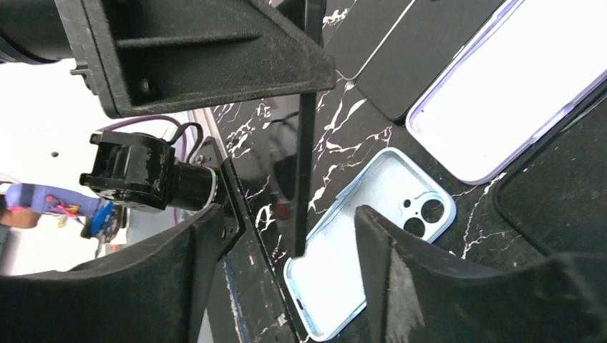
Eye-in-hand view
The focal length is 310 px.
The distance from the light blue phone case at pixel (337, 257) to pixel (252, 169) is 17.6 centimetres.
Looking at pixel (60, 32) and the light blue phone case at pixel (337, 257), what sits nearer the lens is pixel (60, 32).
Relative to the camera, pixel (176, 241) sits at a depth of 9.6 centimetres.
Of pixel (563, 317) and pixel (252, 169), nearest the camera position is pixel (563, 317).
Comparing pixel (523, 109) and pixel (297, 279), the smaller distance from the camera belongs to pixel (523, 109).
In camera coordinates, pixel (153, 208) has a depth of 35.6 centimetres.
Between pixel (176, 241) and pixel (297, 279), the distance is 19.9 centimetres.
